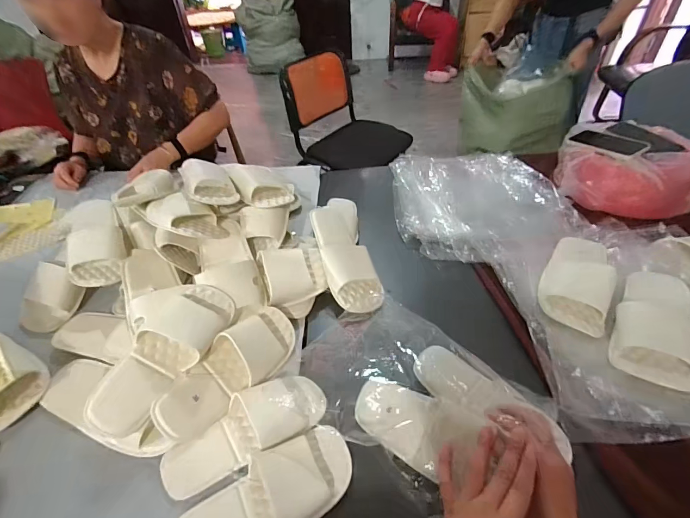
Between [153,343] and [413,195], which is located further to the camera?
[413,195]

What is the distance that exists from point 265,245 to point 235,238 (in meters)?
0.065

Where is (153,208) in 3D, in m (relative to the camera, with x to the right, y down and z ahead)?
(-0.395, -0.103, 0.744)

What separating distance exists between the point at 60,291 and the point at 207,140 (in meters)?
0.685

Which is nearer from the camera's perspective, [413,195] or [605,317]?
[605,317]

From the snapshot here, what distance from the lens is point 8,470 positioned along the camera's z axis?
522 mm

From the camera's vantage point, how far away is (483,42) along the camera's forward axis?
174.3 cm

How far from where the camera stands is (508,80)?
1.703m

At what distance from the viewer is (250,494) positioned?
1.545 feet

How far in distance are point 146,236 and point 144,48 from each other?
2.370 feet

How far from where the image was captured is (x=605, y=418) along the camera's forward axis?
0.506 meters

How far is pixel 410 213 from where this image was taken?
904 mm

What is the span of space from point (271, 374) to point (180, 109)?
1002 millimetres

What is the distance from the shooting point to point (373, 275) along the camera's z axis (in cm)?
74.1

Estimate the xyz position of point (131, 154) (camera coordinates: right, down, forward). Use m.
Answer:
(-0.731, -0.356, 1.241)

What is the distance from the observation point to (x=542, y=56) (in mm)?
1745

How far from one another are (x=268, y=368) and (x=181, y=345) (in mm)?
142

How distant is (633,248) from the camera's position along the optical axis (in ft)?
2.508

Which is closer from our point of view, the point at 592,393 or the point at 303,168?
the point at 592,393

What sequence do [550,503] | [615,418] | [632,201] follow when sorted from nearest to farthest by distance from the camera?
[550,503]
[615,418]
[632,201]

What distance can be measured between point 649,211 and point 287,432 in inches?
36.81

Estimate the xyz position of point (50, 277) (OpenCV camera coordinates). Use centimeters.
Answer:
(-57.2, 3.7, 70.4)

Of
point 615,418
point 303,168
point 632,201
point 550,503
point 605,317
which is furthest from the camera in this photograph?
point 303,168
